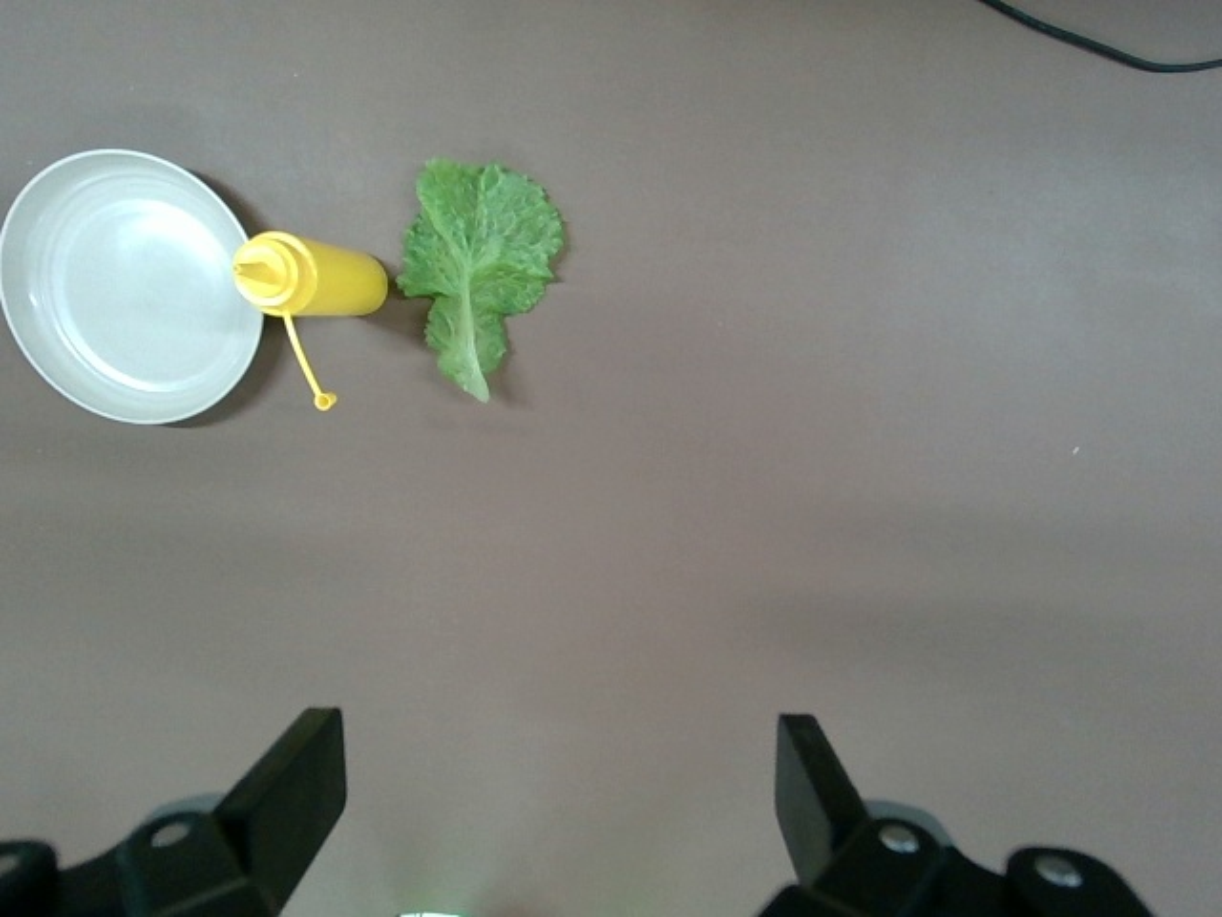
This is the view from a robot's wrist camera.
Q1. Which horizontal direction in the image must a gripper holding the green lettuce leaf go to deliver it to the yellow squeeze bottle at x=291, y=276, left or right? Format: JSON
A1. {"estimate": "left"}

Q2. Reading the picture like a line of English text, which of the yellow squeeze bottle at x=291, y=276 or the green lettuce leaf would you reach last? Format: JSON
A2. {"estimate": "the green lettuce leaf"}

